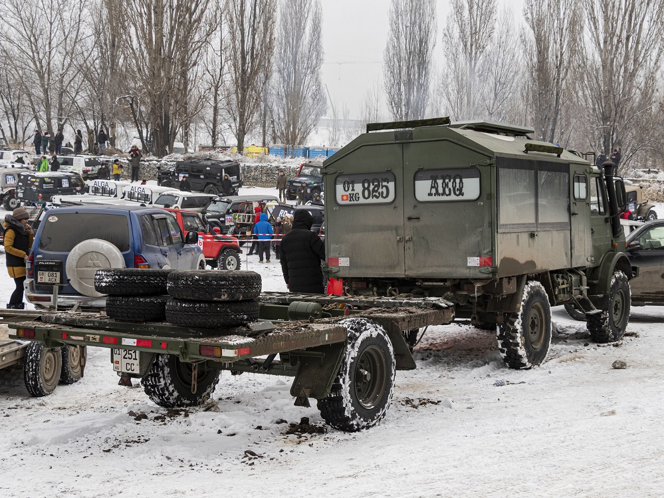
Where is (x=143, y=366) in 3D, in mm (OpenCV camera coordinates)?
(-1452, 900, 5853)

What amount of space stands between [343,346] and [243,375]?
274cm

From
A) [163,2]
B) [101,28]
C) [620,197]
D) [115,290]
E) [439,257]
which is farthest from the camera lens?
[101,28]

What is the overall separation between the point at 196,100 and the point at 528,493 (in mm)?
48585

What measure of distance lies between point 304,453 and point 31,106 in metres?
61.3

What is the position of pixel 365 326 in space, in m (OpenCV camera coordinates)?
(0.29, 0.67, 6.54)

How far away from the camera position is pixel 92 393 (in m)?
8.09

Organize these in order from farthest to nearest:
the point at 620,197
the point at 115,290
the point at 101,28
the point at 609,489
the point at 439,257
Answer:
the point at 101,28
the point at 620,197
the point at 439,257
the point at 115,290
the point at 609,489

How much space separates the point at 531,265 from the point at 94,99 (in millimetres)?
52225

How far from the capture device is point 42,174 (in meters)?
31.5

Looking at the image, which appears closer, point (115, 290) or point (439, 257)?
point (115, 290)

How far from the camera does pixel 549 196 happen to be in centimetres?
983

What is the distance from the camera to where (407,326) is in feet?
23.4

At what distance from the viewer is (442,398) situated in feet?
25.2

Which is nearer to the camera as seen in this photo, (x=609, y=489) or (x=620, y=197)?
(x=609, y=489)

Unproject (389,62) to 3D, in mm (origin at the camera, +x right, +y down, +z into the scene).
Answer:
(4072, -13296, 54037)

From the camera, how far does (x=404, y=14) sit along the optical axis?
173ft

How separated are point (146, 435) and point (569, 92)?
4620 centimetres

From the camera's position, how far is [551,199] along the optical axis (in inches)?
389

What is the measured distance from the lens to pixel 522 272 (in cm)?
909

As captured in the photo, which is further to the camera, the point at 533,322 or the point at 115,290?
the point at 533,322

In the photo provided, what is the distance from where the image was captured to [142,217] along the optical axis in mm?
10870

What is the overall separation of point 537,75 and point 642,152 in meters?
23.3
